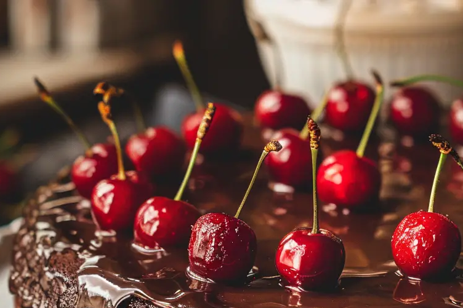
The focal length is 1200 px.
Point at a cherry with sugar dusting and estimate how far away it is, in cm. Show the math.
Location: (311, 243)
Edge pixels: (309, 289), (314, 122)
Size in pixels = sqrt((314 - 309)^2 + (289 - 122)^2) = 167 px
Actual size: about 5.2 cm
Distance from the camera = focal length * actual size / size in pixels = 1200 * 5.2 / 167 = 37.4 cm
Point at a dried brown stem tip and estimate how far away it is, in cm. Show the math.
Location: (206, 121)
Edge pixels: (199, 139), (212, 102)
Size in pixels = sqrt((212 - 199)^2 + (139 - 102)^2) = 39 px
Actual size: about 1.3 cm
Distance from the camera = focal length * actual size / size in pixels = 1200 * 1.3 / 39 = 40.0 cm
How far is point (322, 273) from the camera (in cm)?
37.5
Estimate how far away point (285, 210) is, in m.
0.443
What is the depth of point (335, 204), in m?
0.438
